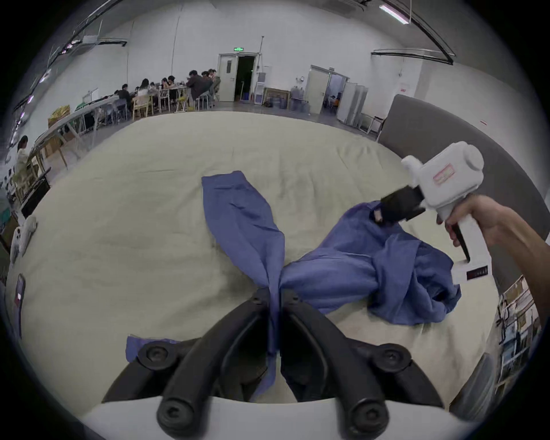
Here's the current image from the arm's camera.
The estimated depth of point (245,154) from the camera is 41 cm.
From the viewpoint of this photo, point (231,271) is 18 cm away.
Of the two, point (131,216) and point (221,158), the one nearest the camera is point (131,216).
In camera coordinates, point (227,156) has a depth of 39 cm.
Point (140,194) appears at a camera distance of 25 cm.
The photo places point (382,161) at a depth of 66 cm.
